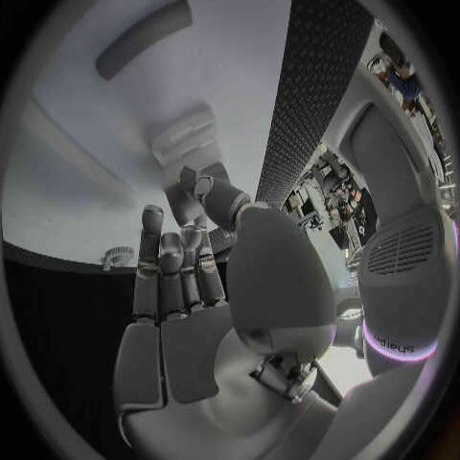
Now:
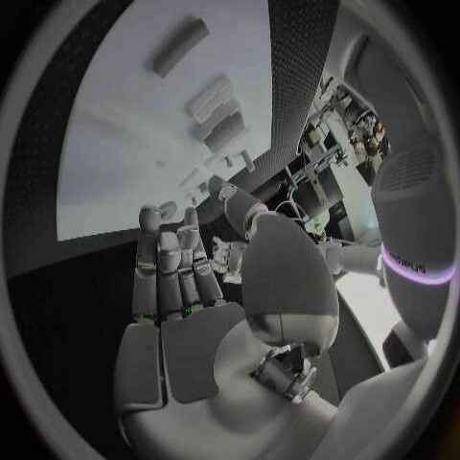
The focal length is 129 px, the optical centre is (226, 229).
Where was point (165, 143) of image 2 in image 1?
[116, 179]
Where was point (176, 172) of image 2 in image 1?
[132, 219]
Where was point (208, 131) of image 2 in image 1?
[175, 179]
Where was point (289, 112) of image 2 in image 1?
[279, 176]
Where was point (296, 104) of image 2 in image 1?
[287, 169]
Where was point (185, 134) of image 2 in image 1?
[144, 175]
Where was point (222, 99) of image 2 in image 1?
[201, 140]
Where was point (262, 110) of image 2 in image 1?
[249, 168]
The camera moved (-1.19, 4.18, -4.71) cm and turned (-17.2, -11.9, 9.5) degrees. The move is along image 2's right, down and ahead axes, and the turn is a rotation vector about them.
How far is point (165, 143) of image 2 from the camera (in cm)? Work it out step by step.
Match in image 1: (116, 179)
Lens distortion: too large to triangulate
Depth ≈ 15.2 cm
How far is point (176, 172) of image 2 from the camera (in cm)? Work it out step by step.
Match in image 1: (132, 219)
Lens distortion: too large to triangulate
Depth ≈ 22.0 cm
